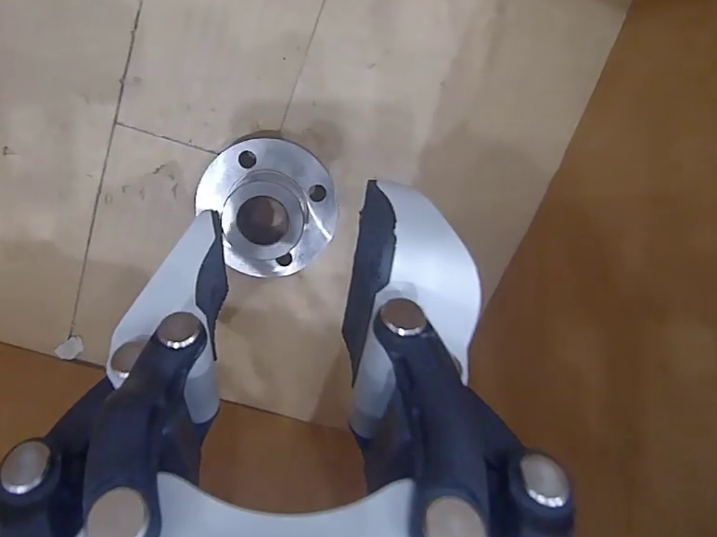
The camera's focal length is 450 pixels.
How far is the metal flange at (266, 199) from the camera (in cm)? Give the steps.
Physical size ≈ 5.6 cm
Edges: (234, 143), (305, 266)
Size in the image = sqrt((305 - 234)^2 + (266 - 143)^2) = 142 px
Depth = focal length * physical size / size in the image = 450 * 5.6 / 142 = 17.7 cm
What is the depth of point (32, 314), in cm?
19.5
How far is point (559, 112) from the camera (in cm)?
17.5
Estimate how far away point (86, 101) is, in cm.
16.8
